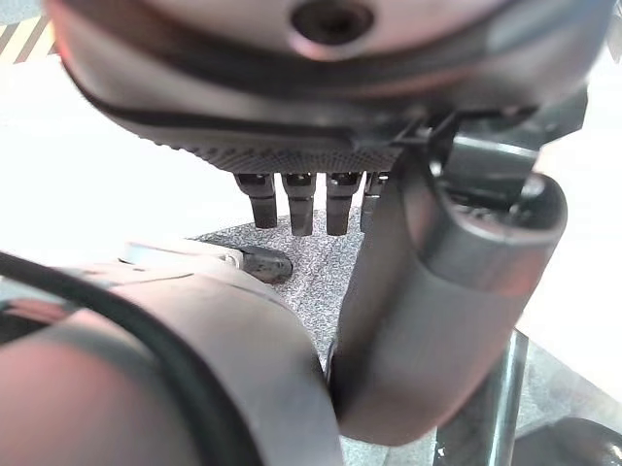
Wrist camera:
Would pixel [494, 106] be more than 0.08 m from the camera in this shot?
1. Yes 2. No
2
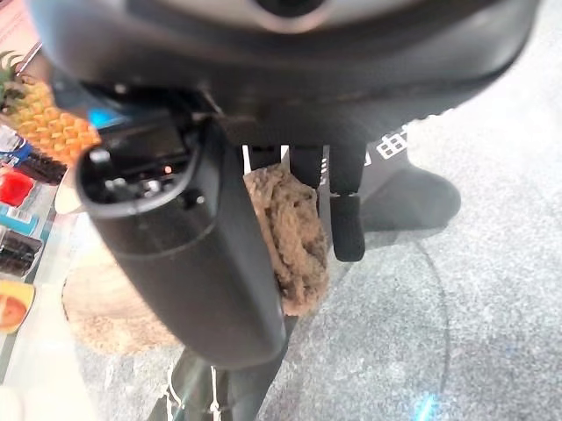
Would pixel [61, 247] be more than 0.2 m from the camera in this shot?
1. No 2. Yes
2
